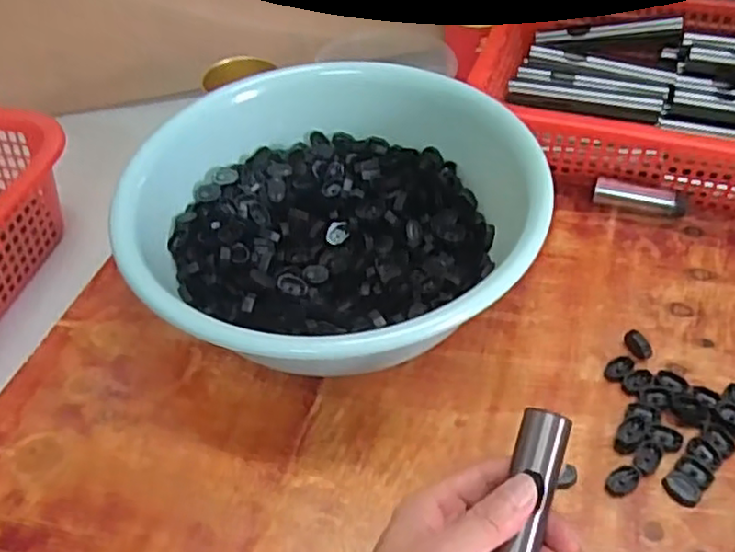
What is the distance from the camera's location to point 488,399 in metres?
0.459

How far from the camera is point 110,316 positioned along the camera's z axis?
20.77 inches

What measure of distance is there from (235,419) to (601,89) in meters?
0.452

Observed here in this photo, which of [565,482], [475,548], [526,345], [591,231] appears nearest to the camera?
[475,548]

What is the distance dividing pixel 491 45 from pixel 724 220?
25.3cm

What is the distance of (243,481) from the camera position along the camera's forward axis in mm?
427

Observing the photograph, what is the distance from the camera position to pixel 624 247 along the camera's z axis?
54.7 cm

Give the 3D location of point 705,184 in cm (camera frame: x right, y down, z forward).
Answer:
(27.9, -7.5, 55.5)

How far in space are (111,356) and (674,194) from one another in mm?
469

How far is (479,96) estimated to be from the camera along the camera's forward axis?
20.09 inches

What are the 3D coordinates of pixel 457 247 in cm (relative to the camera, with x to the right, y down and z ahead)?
(7.0, -2.2, 52.5)

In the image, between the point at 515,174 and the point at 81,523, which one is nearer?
the point at 81,523

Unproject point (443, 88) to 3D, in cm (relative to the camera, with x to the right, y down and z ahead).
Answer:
(6.0, -14.7, 52.7)

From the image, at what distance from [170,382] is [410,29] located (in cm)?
46.2

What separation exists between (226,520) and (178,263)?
0.626 feet

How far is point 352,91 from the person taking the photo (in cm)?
57.3

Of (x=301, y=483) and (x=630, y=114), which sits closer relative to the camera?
(x=301, y=483)

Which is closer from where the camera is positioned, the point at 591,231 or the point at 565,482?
the point at 565,482

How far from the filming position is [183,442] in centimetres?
44.7

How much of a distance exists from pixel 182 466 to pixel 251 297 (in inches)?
4.88

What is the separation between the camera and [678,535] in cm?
39.1

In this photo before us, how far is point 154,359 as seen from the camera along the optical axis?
1.629 feet

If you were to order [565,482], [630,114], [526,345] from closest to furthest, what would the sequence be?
1. [565,482]
2. [526,345]
3. [630,114]
